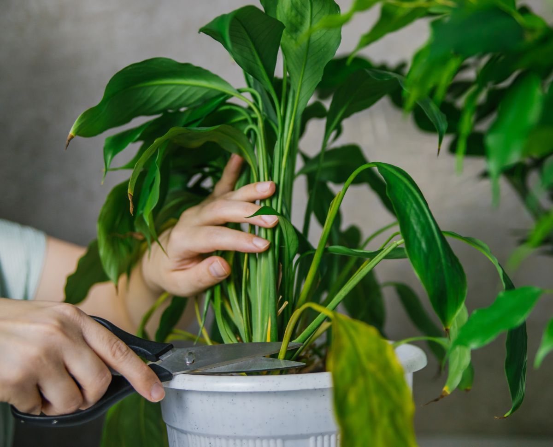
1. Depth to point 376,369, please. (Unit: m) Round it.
0.42
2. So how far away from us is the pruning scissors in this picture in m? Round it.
0.56
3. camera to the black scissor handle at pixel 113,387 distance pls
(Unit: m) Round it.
0.56
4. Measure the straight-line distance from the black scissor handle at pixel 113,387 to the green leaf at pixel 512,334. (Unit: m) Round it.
0.28
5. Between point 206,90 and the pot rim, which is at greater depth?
point 206,90
